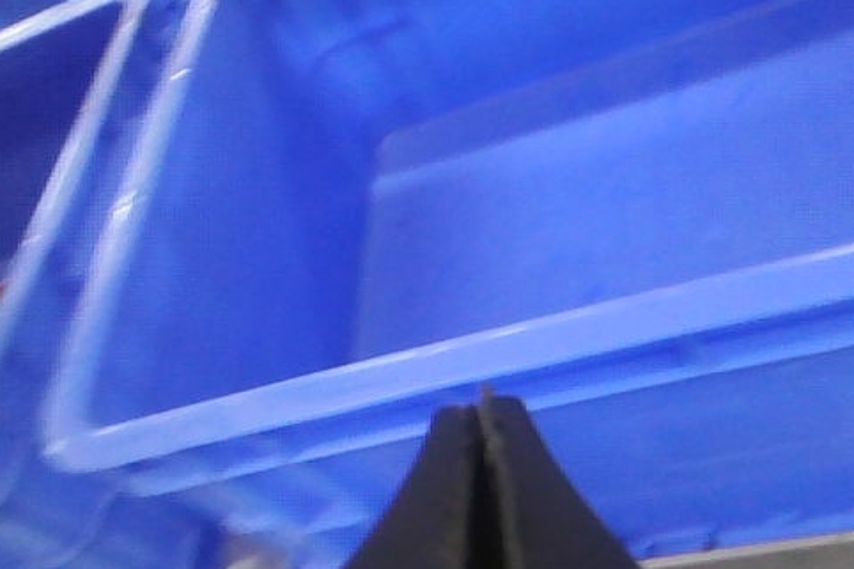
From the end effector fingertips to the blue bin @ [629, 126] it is 40.3 cm.
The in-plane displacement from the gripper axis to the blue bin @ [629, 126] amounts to 8.9 cm to the right and 4.9 cm down.
